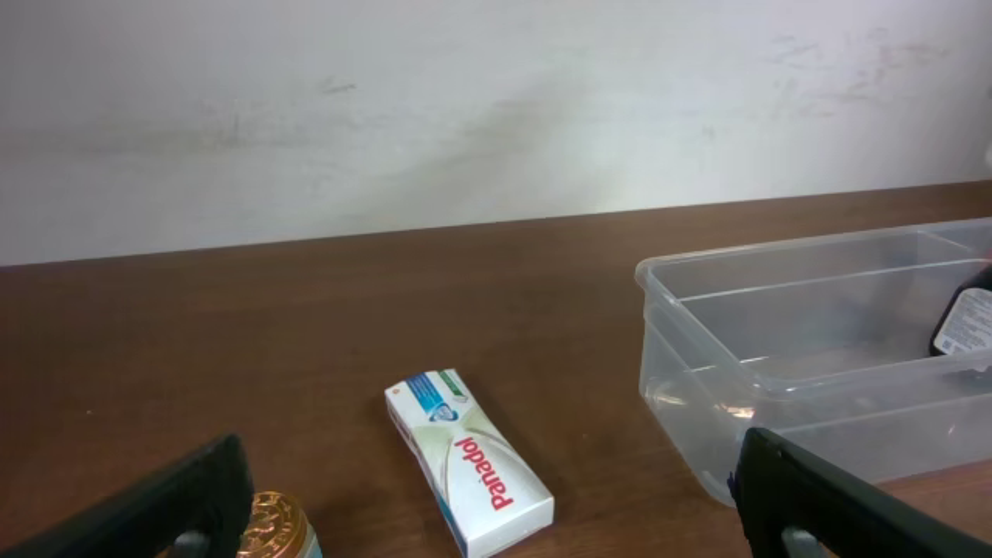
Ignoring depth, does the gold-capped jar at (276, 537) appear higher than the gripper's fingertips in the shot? no
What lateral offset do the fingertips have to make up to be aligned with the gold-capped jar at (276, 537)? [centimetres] left by 9.2
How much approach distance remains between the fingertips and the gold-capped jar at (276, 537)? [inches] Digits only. 2.7
